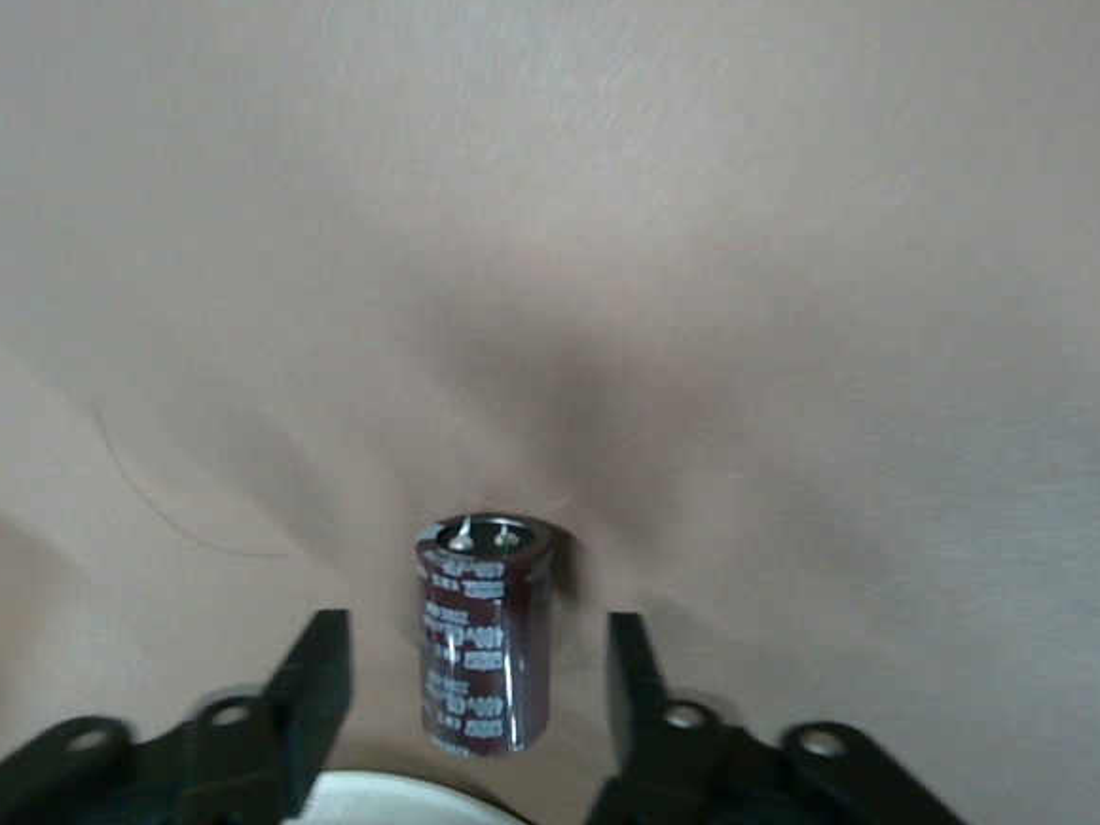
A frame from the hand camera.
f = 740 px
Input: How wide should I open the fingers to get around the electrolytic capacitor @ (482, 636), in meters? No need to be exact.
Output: 0.03 m
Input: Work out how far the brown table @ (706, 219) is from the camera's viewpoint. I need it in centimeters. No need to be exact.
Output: 15 cm
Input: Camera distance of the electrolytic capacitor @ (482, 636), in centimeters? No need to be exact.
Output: 15 cm
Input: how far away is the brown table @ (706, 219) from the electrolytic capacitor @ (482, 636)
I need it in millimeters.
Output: 98 mm
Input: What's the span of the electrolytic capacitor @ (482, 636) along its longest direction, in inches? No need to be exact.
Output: 2 in
